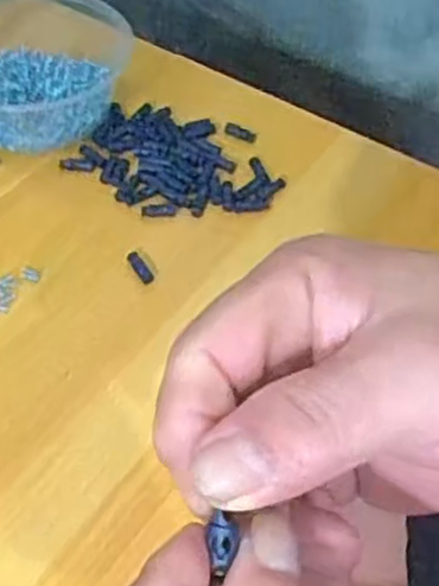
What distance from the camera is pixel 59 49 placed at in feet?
2.004

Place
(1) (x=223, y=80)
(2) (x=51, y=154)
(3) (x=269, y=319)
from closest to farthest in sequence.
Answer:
1. (3) (x=269, y=319)
2. (2) (x=51, y=154)
3. (1) (x=223, y=80)

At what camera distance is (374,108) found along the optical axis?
101.1cm

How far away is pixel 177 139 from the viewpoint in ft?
1.900

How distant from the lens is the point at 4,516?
1.305 feet

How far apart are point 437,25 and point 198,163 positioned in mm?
467

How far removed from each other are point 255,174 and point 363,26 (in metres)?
0.454

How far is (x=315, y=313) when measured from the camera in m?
0.209

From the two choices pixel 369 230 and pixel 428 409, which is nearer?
pixel 428 409

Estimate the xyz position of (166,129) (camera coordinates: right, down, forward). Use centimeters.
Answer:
(-3.7, -11.3, 58.4)

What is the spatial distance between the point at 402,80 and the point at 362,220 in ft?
1.431

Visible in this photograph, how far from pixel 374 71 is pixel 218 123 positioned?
0.445 meters

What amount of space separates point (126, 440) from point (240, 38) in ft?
2.343

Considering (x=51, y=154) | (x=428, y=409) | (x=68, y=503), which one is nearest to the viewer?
(x=428, y=409)

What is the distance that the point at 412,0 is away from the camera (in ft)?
2.965

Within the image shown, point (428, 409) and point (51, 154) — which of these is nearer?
point (428, 409)

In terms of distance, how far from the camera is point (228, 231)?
0.539m

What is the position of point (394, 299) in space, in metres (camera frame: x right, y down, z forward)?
(0.042, 0.002, 0.204)

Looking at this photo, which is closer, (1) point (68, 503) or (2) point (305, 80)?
(1) point (68, 503)

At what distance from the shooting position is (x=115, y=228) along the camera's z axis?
0.529 metres

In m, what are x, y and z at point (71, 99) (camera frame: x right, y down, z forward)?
(-0.102, -0.134, 0.573)

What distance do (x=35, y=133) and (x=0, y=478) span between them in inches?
9.85

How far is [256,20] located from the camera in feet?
3.294
